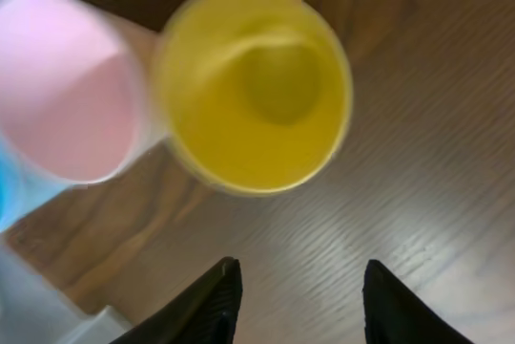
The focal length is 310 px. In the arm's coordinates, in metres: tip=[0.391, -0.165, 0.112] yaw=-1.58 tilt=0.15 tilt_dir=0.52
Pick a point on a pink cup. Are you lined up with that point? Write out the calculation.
Pink cup: pixel (68, 91)
Spot straight below the gripper: (313, 169)
Offset right in the picture: about -0.099 m
Offset up in the picture: about 0.056 m
Picture right, in the arm's axes = (cos(yaw), sin(yaw)) = (cos(-1.58), sin(-1.58)) = (-0.009, -1.000)
Picture up, in the arm's axes = (-sin(yaw), cos(yaw)) = (1.000, -0.009)
Move = offset right * picture right + offset up * picture up = -0.099 * (-0.009, -1.000) + 0.056 * (1.000, -0.009) = (0.057, 0.098) m
New position = tip + move = (0.391, -0.165) + (0.057, 0.098) = (0.448, -0.067) m
Length of the move = sqrt(0.057^2 + 0.098^2) = 0.113 m
Lined up (within 0.02 m)? 0.113 >= 0.02, so no
